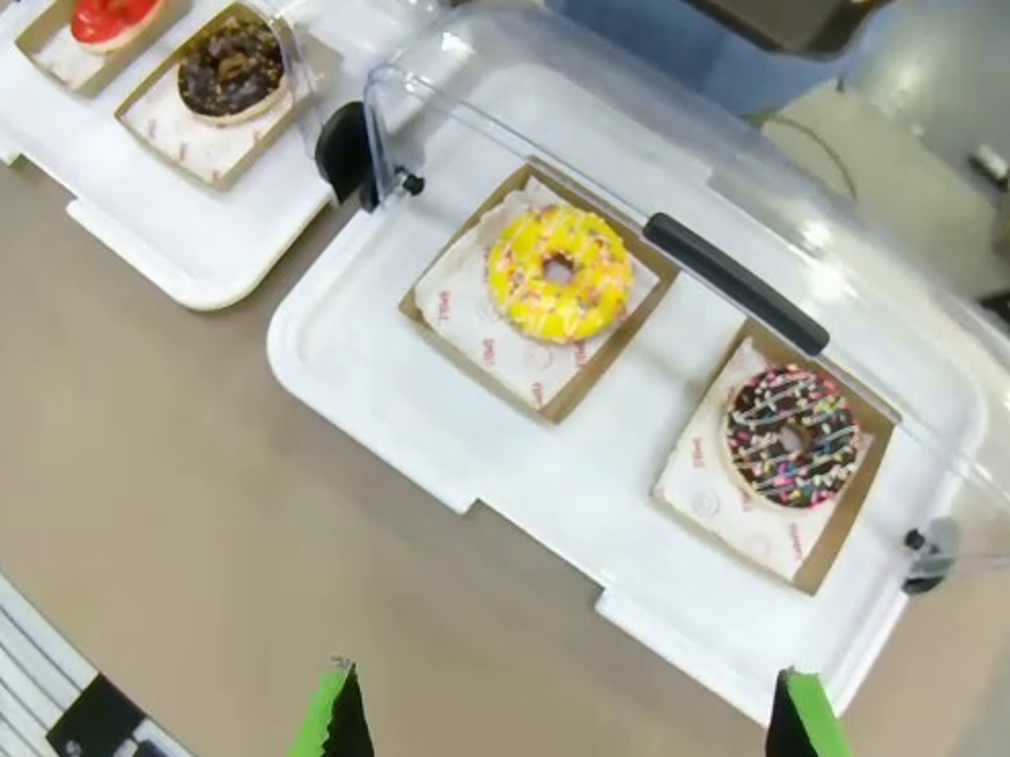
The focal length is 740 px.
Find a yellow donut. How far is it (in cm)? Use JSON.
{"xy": [553, 309], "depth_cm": 46.3}
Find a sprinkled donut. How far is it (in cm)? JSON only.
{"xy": [788, 426], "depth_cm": 46.8}
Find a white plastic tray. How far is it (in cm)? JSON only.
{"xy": [207, 246], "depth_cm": 48.1}
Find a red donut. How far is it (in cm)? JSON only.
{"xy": [111, 13], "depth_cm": 46.8}
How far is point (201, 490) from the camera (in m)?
0.469
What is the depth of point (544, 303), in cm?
46.3
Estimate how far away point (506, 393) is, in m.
0.483
